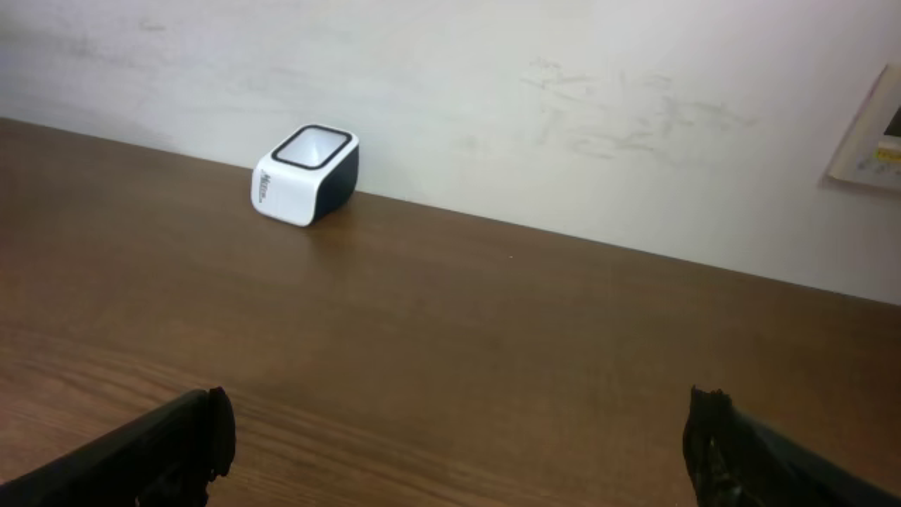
Looking at a transparency of this image from its reverse side, is the scanner to the left or right? right
Cropping away the half of the image without the scanner, which half would be kept, right or left? left
